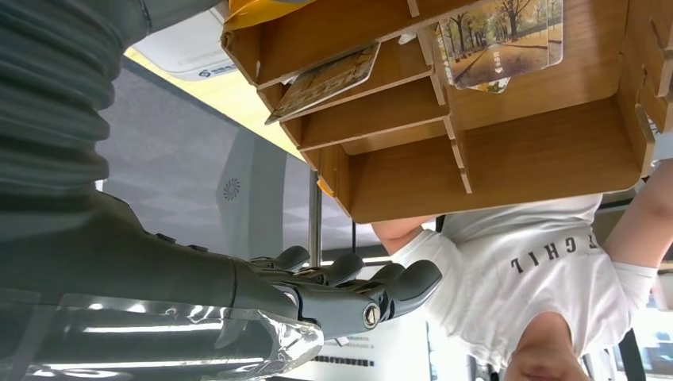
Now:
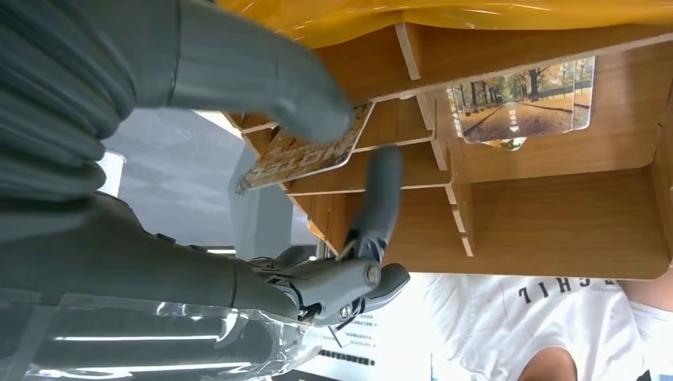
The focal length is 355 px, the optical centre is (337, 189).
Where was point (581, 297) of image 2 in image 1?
[568, 262]
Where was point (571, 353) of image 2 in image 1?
[564, 316]
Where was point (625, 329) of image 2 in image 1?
[611, 289]
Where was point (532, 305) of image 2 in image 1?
[524, 274]
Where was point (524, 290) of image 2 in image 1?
[515, 261]
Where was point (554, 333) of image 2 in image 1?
[547, 299]
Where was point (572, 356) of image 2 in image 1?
[565, 319]
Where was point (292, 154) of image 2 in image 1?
[314, 89]
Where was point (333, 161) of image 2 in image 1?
[355, 81]
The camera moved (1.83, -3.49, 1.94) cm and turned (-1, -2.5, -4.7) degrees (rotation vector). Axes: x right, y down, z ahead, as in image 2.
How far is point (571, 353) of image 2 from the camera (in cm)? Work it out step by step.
In image 1: (564, 316)
Lens distortion: small
Without the rotation = (564, 316) rotated by (1, 2.5, 4.7) degrees = (574, 332)
Parallax in y = 332 - 353 = -21 px
Pixels from centre = 332 - 189 = 143 px
Depth = (focal length * move down - pixels from centre * move ahead) / parallax = (355 * (-3.49) - 143 * 1.94) / (-21) = (-1238.95 - 277.42) / (-21) = -1516.37 / (-21) = 72.2 cm
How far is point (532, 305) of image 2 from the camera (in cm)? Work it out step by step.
In image 1: (524, 274)
Lens distortion: small
Without the rotation = (524, 274) rotated by (1, 2.5, 4.7) degrees = (536, 285)
Parallax in y = 285 - 305 = -20 px
Pixels from centre = 285 - 189 = 96 px
Depth = (focal length * move down - pixels from centre * move ahead) / parallax = (355 * (-3.49) - 96 * 1.94) / (-20) = (-1238.95 - 186.24) / (-20) = -1425.19 / (-20) = 71.3 cm
